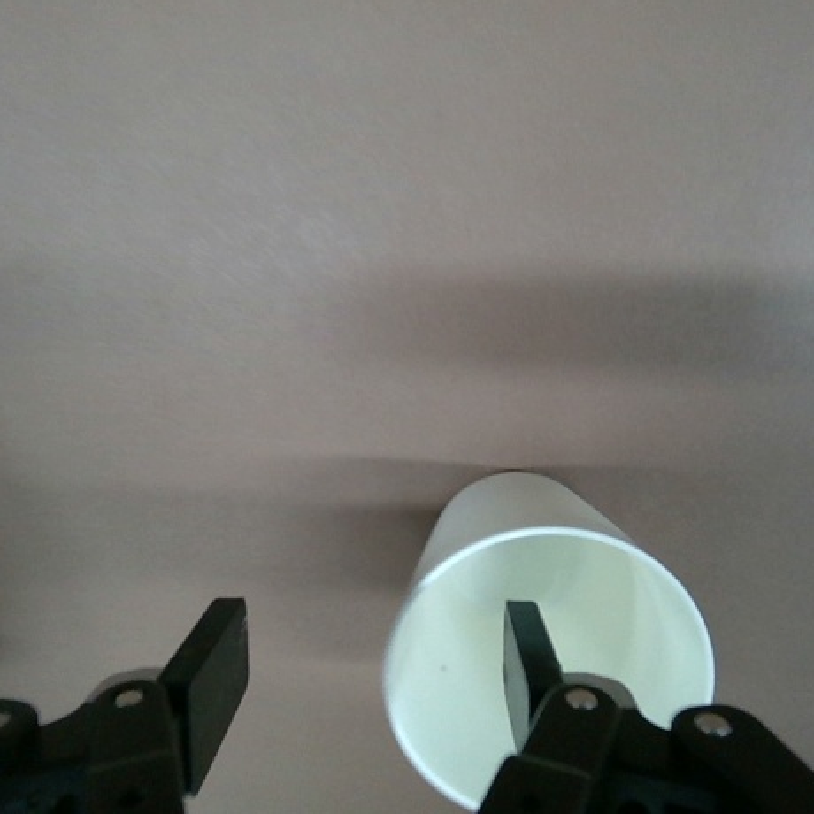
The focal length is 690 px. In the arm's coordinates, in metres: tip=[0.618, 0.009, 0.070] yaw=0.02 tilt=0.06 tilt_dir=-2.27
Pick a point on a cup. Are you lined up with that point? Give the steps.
Cup: at (448, 659)
Going straight down, the gripper lands at: (395, 546)
Offset right in the image ≈ 0.019 m
Offset up in the image ≈ -0.020 m
Image right, in the arm's axes = (cos(yaw), sin(yaw)) = (cos(0.02), sin(0.02)) = (1.000, 0.020)
Image up, in the arm's axes = (-sin(yaw), cos(yaw)) = (-0.020, 1.000)
Move = offset right × image right + offset up × image up = 0.019 × (1.000, 0.020) + (-0.020) × (-0.020, 1.000) = (0.019, -0.020) m
Goal = tip + move = (0.618, 0.009) + (0.019, -0.020) = (0.637, -0.011) m
Distance to move = √(0.019² + (-0.020)²) = 0.028 m
Lined up (within 0.02 m)? 0.028 ≥ 0.02, so no
